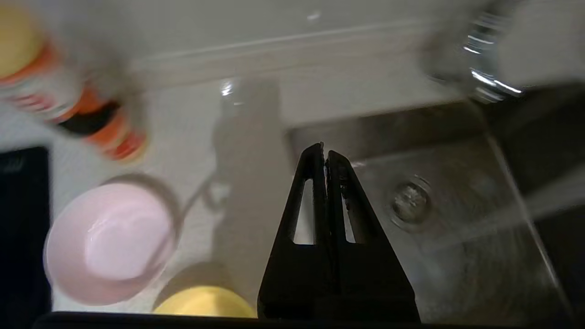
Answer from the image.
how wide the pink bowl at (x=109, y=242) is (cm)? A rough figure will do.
11 cm

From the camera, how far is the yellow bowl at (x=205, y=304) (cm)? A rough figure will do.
31 cm

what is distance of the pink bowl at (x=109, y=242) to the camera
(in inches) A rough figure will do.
13 in

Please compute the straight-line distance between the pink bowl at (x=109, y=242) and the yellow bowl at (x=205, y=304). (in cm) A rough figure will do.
13 cm

